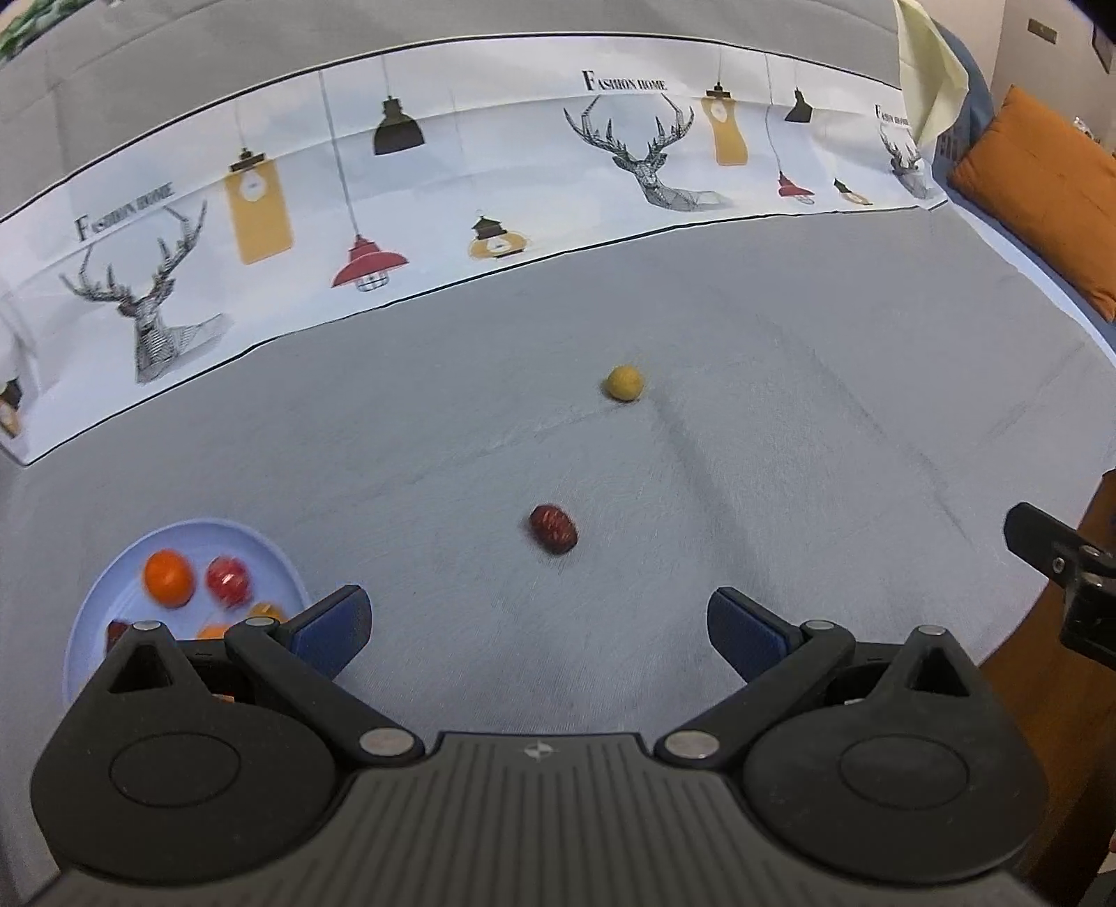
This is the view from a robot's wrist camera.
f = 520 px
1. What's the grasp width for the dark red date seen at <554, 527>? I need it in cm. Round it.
3 centimeters
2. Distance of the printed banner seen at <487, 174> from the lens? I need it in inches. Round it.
21 inches
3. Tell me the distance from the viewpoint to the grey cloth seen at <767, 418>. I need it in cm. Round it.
36 centimeters
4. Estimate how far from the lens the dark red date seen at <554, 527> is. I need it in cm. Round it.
30 centimeters
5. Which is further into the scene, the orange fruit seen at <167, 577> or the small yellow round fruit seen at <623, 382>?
the small yellow round fruit
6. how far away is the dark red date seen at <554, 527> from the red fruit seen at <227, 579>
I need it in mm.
199 millimeters
